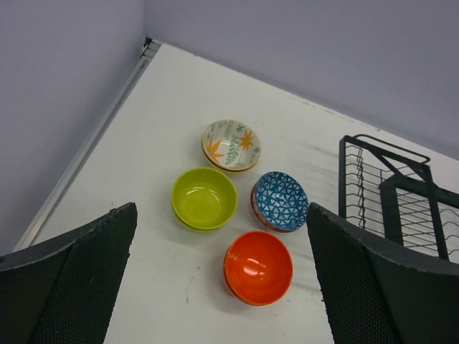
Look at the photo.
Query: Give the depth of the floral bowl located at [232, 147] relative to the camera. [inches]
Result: approximately 23.9 in
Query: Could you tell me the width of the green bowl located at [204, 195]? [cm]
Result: approximately 11.3 cm
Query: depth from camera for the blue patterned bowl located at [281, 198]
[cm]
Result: approximately 57.1 cm
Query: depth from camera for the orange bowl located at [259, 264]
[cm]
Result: approximately 48.1 cm
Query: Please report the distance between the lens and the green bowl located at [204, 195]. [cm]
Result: approximately 52.3 cm
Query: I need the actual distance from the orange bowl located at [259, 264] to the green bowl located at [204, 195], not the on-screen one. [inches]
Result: approximately 6.2 in
